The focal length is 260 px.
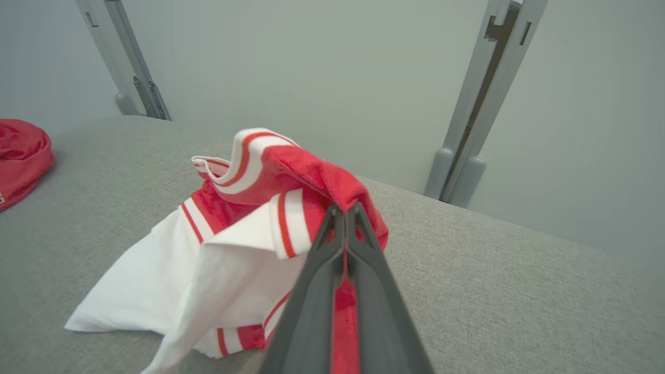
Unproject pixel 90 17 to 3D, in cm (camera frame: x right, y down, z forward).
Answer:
(-62.0, -43.4, 64.8)

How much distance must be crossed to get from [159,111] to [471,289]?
1079 mm

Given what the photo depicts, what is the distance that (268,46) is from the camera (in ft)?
2.083

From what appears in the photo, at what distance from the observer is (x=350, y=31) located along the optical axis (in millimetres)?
535

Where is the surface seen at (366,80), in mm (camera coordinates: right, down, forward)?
(75, -235, 583)

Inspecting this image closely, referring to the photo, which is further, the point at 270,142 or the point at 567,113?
the point at 567,113

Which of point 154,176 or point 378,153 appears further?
point 378,153

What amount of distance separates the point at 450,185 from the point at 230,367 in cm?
60.0

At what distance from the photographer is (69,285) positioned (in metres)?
0.207

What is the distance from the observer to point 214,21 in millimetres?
655

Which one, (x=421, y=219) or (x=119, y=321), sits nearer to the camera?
(x=119, y=321)

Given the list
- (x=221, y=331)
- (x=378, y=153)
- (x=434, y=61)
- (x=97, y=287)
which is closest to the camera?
(x=221, y=331)

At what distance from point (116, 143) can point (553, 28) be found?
0.669 m

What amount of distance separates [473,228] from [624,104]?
39.4 centimetres

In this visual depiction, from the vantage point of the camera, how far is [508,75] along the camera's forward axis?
18.06 inches

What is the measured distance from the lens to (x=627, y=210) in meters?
0.485

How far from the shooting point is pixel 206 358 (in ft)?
0.559

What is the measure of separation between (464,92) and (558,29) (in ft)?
0.538

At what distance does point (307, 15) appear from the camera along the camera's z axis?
1.815ft

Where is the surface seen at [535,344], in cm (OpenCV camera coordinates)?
(14.4, 11.2, 18.0)

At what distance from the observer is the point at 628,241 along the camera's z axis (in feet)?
1.699

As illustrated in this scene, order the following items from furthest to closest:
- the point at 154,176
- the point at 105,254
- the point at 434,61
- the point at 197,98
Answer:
1. the point at 197,98
2. the point at 434,61
3. the point at 154,176
4. the point at 105,254

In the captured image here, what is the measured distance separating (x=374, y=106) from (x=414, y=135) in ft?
0.374
